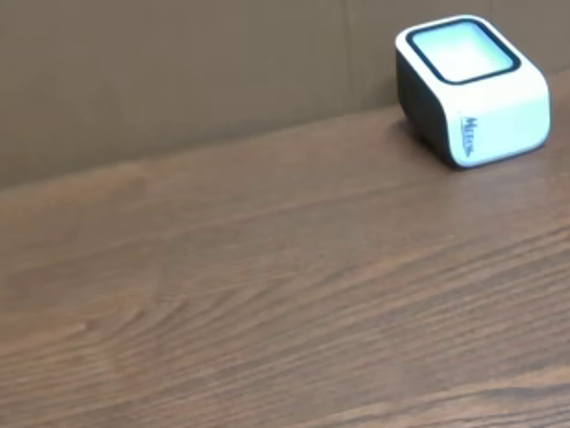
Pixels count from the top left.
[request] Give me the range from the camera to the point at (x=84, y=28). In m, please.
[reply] 0.566 m.
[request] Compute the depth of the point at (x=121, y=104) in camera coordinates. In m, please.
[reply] 0.609 m.
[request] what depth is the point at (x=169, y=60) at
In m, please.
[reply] 0.592 m.
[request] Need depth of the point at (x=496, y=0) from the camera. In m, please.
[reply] 0.608 m.
